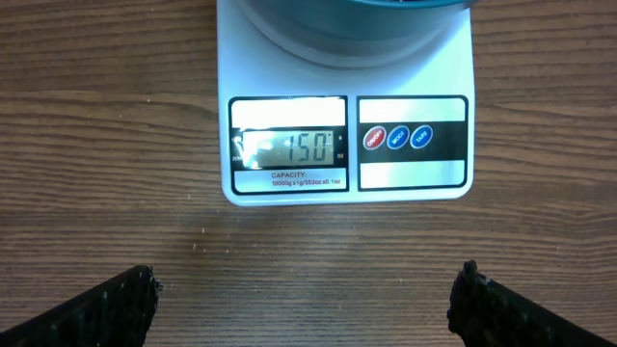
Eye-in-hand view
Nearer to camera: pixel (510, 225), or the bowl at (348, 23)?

bowl at (348, 23)

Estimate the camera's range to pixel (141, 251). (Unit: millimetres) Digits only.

189

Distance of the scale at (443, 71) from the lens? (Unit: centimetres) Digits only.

18.7

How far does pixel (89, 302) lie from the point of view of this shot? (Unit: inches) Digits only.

2.7

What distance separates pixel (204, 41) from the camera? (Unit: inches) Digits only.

7.9

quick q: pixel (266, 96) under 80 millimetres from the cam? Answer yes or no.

No.

